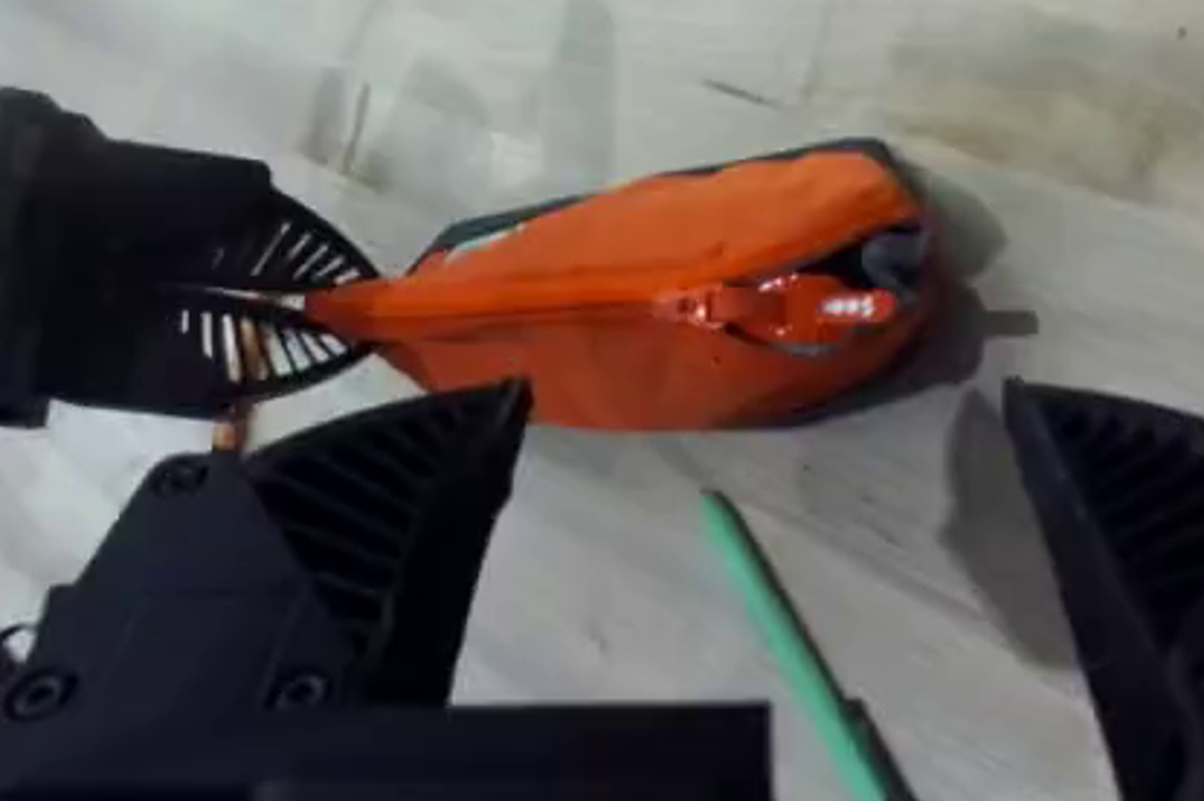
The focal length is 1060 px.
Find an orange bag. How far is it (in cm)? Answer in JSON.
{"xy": [697, 297], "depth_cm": 28.5}
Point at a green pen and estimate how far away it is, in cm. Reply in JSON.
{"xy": [839, 715], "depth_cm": 33.7}
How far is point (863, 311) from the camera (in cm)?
27.9
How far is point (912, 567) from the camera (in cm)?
33.6
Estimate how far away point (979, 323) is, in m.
0.332
